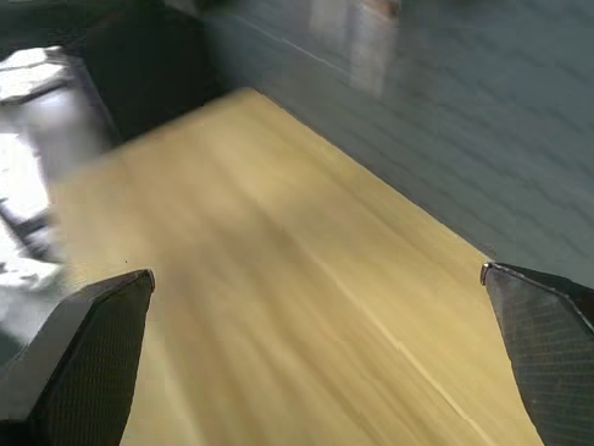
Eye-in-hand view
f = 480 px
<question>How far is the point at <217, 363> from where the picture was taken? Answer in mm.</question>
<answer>333</answer>
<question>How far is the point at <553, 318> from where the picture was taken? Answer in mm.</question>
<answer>82</answer>
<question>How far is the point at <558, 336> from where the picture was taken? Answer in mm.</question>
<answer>80</answer>
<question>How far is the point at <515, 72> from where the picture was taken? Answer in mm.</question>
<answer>261</answer>
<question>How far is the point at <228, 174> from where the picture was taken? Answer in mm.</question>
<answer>505</answer>
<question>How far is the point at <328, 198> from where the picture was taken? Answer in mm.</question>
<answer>445</answer>
